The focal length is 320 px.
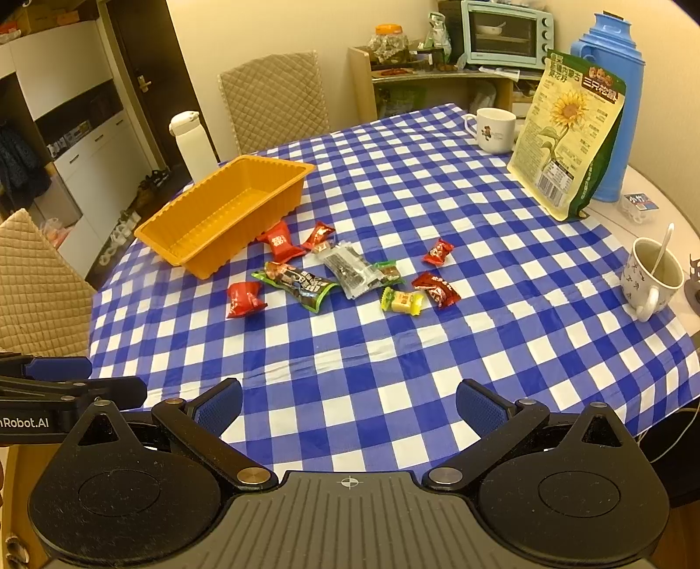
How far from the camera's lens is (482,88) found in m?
1.142

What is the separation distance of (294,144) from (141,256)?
1.465 feet

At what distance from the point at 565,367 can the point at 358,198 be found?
40.0cm

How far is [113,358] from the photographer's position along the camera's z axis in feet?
1.263

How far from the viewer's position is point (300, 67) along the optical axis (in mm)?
1088

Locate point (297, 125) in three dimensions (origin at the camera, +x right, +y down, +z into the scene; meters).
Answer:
(-0.223, -0.771, 1.264)

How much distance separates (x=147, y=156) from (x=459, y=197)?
3308 mm

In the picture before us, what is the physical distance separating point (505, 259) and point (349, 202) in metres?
0.263

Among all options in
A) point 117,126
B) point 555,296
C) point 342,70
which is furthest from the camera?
point 117,126

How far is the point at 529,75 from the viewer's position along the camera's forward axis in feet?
3.160

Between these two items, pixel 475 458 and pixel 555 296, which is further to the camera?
pixel 555 296

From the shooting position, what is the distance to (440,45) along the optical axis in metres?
1.027

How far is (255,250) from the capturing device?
47.6 cm

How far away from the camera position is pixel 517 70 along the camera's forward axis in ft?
3.241

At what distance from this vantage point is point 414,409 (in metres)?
0.289

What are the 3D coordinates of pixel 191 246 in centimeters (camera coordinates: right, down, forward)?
(-27.4, -9.8, 51.9)

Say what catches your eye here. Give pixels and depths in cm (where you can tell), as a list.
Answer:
- white flask [192, 144]: 58.0 cm
- empty orange plastic tray [292, 170]: 52.1 cm
- sunflower-seed bag [566, 132]: 37.2 cm
- yellow candy [401, 301]: 35.9 cm
- clear dark packet [351, 268]
- green packet [302, 282]: 39.0 cm

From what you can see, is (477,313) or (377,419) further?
(477,313)
